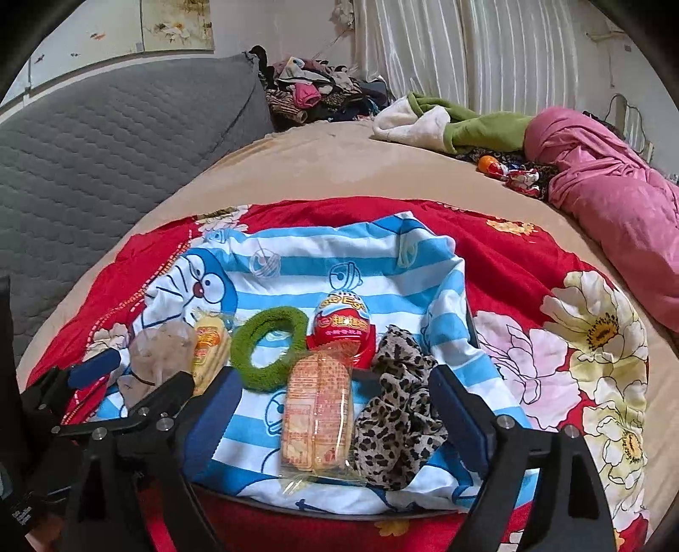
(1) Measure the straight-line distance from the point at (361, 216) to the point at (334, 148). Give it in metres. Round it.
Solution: About 0.57 m
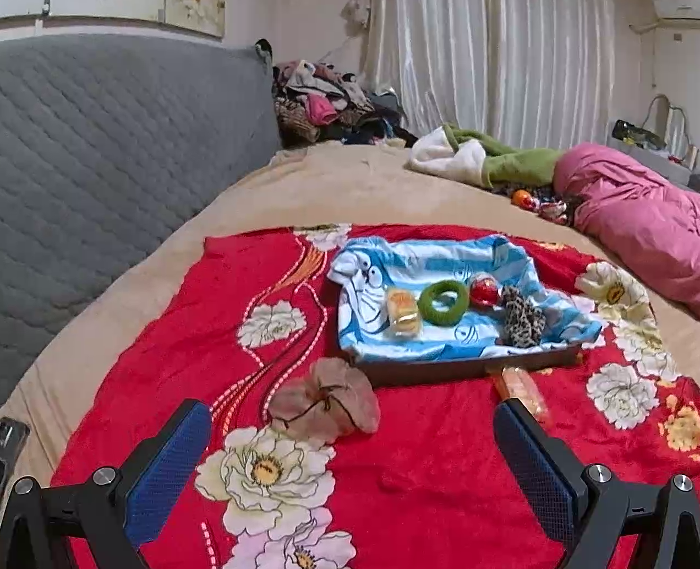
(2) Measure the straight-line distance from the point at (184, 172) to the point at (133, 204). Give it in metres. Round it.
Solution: About 0.25 m
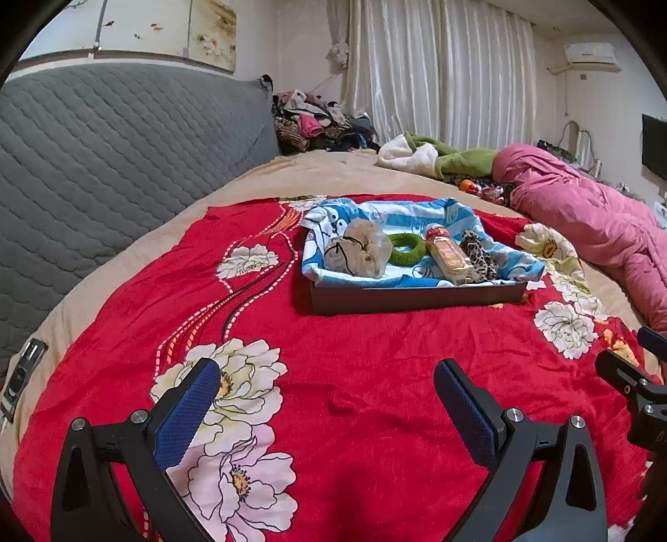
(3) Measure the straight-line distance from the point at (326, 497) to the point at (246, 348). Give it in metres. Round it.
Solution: About 0.16 m
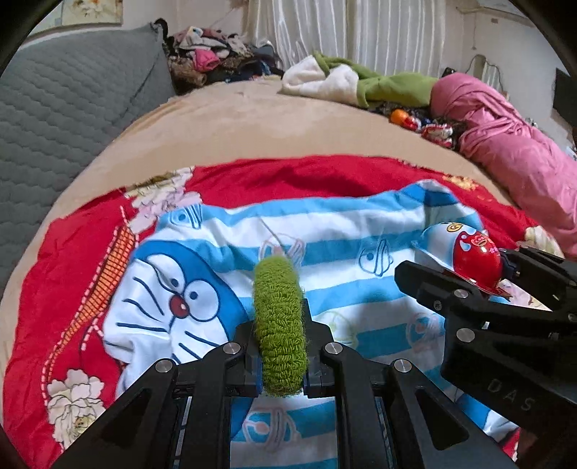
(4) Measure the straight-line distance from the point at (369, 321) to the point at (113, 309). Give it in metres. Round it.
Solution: About 0.19 m
